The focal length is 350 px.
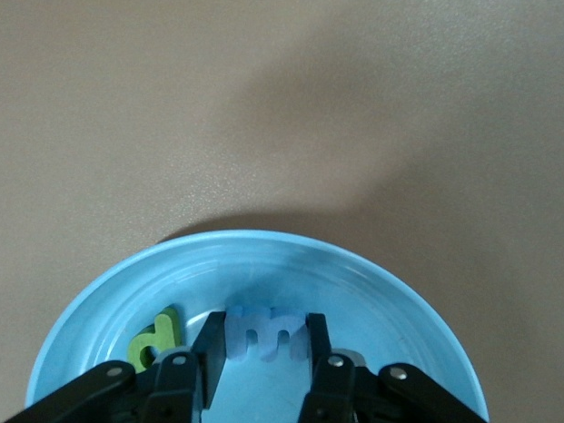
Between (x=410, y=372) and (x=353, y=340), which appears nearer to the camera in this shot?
(x=410, y=372)

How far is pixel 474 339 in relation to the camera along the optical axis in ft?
0.537

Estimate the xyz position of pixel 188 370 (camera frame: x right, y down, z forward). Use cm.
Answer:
(-3.0, 5.1, 11.1)

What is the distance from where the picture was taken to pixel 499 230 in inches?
6.11

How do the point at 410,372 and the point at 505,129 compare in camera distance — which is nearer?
the point at 410,372

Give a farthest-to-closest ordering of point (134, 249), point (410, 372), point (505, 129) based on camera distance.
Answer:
point (134, 249), point (505, 129), point (410, 372)

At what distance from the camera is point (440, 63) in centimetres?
14.6

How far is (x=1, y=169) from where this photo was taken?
16.7 cm

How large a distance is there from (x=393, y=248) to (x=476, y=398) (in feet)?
0.226

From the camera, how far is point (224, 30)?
15.0 centimetres

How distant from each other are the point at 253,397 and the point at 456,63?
17.8cm

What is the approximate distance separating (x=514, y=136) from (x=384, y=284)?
86 mm

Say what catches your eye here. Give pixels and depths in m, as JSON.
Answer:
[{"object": "sky blue plate", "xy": [267, 263], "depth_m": 0.152}]

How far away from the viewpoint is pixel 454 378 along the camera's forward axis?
0.148 meters

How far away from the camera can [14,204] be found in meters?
0.169

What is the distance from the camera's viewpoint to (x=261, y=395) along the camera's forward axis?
0.559 ft

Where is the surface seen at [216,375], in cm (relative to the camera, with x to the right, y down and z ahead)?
(-2.6, 6.5, 13.9)

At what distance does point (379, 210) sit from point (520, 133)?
68mm
